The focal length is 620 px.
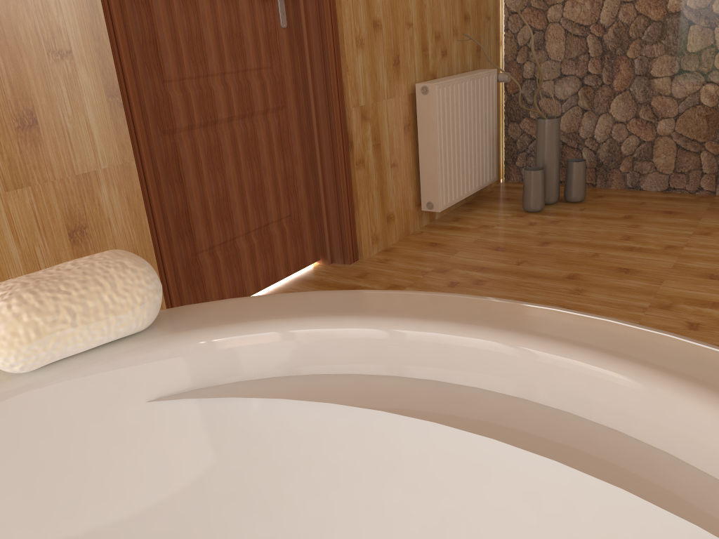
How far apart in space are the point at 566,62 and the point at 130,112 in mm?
2516

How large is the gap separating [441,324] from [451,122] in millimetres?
2540

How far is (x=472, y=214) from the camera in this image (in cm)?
327

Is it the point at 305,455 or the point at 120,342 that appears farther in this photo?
the point at 305,455

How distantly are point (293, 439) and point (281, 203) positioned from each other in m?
1.94

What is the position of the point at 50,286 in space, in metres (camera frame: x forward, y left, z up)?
(0.52, 0.26, -0.01)

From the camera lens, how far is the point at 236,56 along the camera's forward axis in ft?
7.20

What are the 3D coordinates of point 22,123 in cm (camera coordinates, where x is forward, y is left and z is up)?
(148, 80, 35)

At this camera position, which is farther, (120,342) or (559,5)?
(559,5)

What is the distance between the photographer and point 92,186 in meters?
1.65

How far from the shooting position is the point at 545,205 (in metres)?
3.31

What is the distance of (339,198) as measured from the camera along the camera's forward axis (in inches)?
103

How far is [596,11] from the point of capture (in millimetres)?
3222

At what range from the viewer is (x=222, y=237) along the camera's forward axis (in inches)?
89.1

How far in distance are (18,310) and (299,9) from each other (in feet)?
6.98

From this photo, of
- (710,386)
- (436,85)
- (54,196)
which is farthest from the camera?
(436,85)

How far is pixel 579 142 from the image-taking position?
3.49 meters

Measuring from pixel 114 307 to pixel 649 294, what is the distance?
2.05 m

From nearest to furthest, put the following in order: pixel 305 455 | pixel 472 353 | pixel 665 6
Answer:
pixel 472 353 → pixel 305 455 → pixel 665 6

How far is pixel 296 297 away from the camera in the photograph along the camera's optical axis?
0.64m

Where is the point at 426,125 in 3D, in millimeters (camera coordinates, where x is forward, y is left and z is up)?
(2879, -310, 664)

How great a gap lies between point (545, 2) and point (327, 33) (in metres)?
1.58
